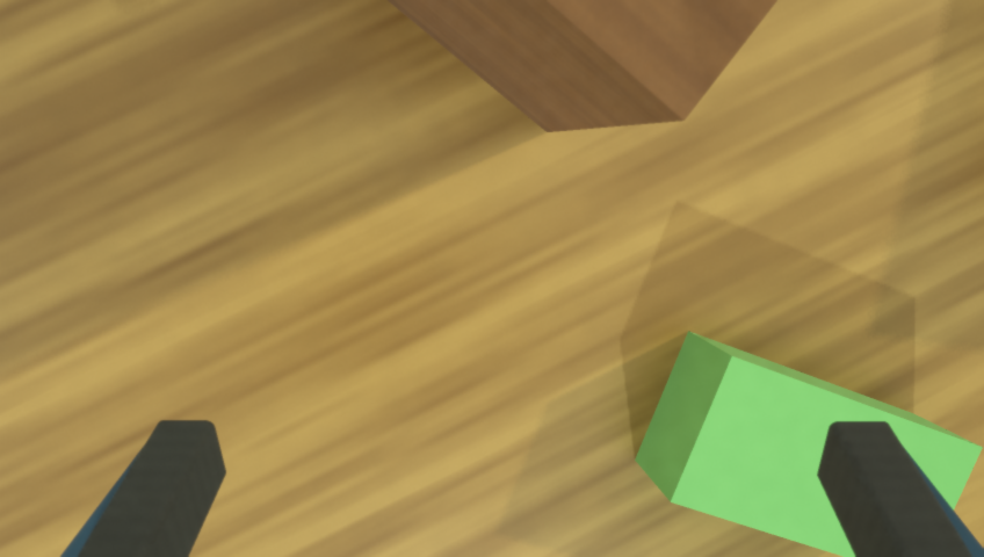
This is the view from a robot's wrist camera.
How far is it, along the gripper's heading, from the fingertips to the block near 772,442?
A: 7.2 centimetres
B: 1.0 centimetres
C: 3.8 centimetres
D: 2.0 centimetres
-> C
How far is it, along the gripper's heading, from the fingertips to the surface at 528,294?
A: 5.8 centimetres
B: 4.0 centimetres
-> A
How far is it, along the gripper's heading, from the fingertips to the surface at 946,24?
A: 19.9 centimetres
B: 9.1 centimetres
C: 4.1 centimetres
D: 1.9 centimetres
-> B
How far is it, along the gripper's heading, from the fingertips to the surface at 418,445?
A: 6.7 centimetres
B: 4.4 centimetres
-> B
